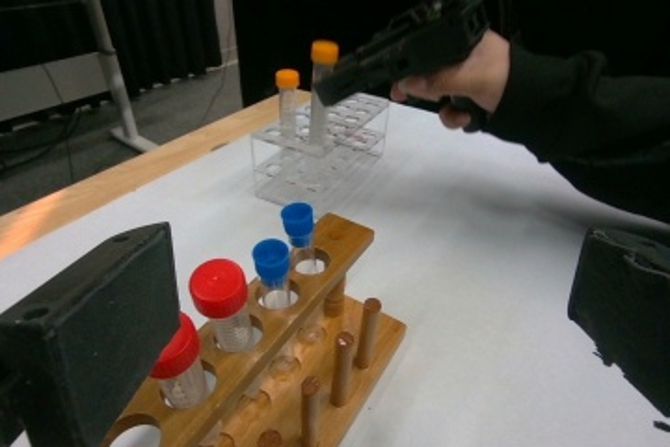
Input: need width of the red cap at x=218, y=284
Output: About 2.0 cm
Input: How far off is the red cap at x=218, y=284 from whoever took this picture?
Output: About 14.9 cm
